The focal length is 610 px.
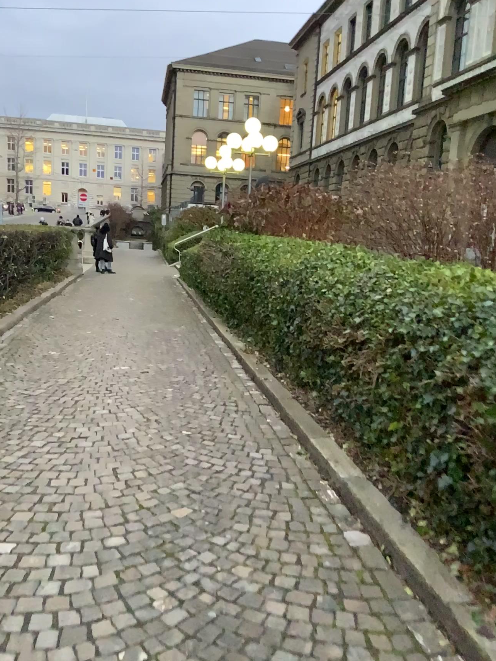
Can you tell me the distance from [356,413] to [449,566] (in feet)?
5.20

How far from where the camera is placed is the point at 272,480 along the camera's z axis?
3.71 m

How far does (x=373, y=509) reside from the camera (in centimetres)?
321

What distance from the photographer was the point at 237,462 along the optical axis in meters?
3.96

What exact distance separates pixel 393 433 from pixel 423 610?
1.24m

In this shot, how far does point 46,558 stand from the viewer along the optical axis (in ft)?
8.89

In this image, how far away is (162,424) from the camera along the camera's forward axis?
4.60 meters

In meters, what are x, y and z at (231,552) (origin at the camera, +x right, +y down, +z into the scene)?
(-0.07, 1.02, 2.84)

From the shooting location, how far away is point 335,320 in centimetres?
497

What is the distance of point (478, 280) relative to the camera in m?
3.78

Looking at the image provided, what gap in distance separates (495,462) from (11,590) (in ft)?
6.74

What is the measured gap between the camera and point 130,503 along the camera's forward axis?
3278mm

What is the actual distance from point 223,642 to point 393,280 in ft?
9.84

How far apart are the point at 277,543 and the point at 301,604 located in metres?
0.49

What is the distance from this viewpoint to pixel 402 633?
7.62ft

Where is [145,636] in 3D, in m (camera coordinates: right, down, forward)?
(-0.37, 1.10, 2.23)

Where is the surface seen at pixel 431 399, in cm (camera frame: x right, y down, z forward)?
(97, 36, 327)

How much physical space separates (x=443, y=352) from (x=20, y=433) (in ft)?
9.51
